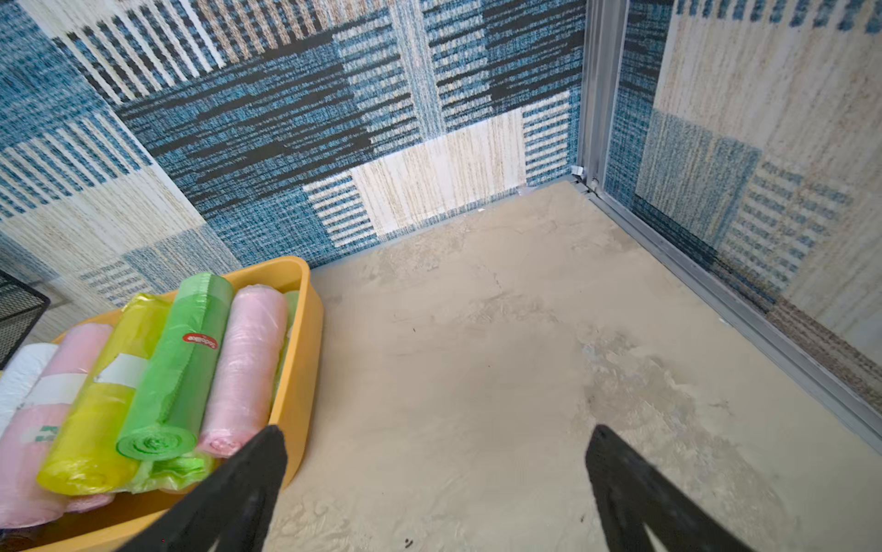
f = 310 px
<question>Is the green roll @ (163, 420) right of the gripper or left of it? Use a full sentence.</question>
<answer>From the hand's current position, the green roll @ (163, 420) is to the left.</answer>
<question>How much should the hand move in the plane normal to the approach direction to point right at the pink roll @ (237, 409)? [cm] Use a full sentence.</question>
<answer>The alignment correction needed for the pink roll @ (237, 409) in the gripper frame is 15.2 centimeters to the left and 10.3 centimeters down.</answer>
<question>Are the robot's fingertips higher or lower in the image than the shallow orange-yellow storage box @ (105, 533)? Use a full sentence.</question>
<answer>In the image, the robot's fingertips appear higher than the shallow orange-yellow storage box @ (105, 533).</answer>
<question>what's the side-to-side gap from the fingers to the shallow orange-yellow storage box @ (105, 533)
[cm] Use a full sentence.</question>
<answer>To line the gripper up with the shallow orange-yellow storage box, it needs to move 23.0 centimeters to the left.</answer>
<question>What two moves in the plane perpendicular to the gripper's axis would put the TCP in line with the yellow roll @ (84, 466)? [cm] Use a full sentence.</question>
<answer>To line the gripper up with the yellow roll @ (84, 466) in its own frame, it should move 22.6 centimeters to the left and 10.3 centimeters down.</answer>
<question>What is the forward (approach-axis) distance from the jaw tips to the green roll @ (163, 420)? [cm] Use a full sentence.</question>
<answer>Only counting the approach direction, the green roll @ (163, 420) is forward of the fingertip plane by 7.8 centimeters.</answer>
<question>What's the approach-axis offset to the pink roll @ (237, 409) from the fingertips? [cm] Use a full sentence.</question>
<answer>Along where the gripper points, the separation between its tips and the pink roll @ (237, 409) is 10.4 centimeters.</answer>
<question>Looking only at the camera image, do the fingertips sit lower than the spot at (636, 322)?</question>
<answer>Yep.</answer>
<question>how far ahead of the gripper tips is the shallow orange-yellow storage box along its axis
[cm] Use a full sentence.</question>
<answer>For the fingertips to be even with the shallow orange-yellow storage box, the arm must advance 5.2 centimeters.</answer>
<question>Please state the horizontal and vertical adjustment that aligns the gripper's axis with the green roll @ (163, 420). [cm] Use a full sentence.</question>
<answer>To line the gripper up with the green roll @ (163, 420) in its own frame, it should move 18.1 centimeters to the left and 8.4 centimeters down.</answer>
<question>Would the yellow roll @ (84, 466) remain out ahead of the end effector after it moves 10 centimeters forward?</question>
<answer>nope</answer>
